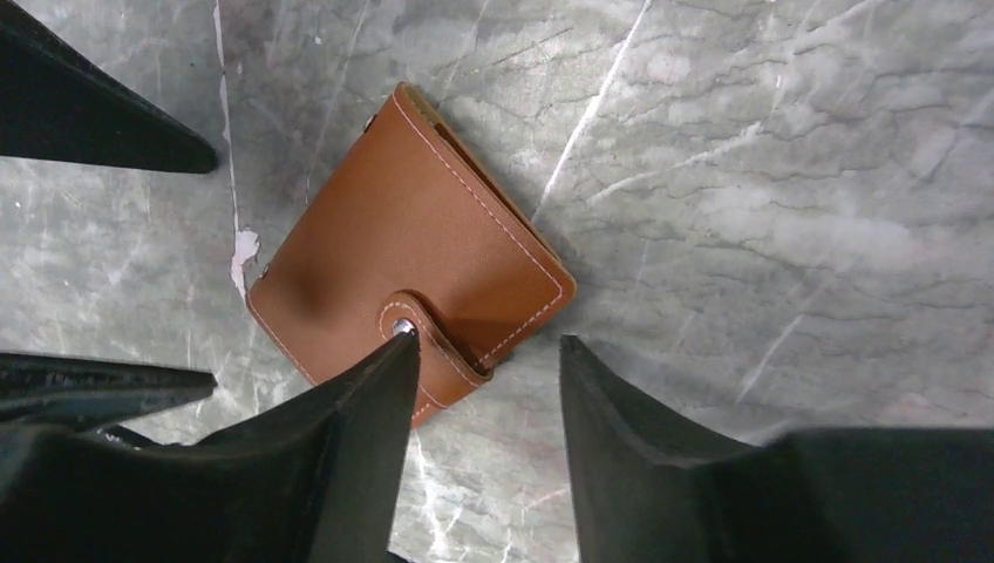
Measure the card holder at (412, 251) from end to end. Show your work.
Real size ≈ 7.8 cm
Endpoints: (320, 192), (493, 367)
Size in the image = √((493 − 320)² + (367 − 192)²) = 246 px
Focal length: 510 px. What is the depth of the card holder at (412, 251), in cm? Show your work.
Depth = focal length × real size / size in the image = 510 × 7.8 / 246 = 16.2 cm
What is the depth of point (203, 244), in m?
0.21
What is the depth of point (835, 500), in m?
0.03
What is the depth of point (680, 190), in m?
0.14
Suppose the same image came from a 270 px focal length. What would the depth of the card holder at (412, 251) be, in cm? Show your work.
Depth = focal length × real size / size in the image = 270 × 7.8 / 246 = 8.6 cm
